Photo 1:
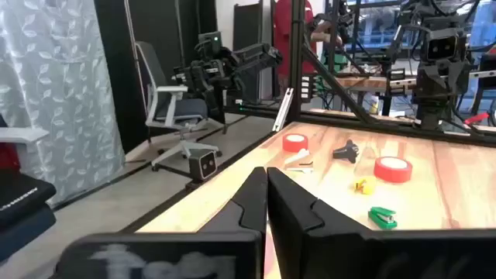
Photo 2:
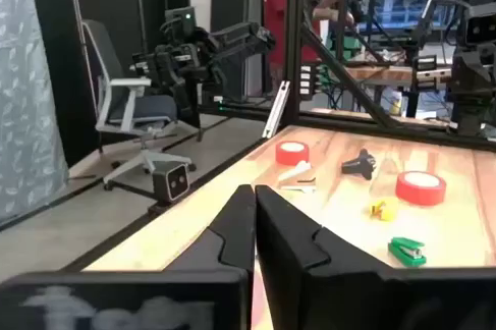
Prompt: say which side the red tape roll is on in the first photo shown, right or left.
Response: Right.

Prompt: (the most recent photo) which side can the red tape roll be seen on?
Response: Right.

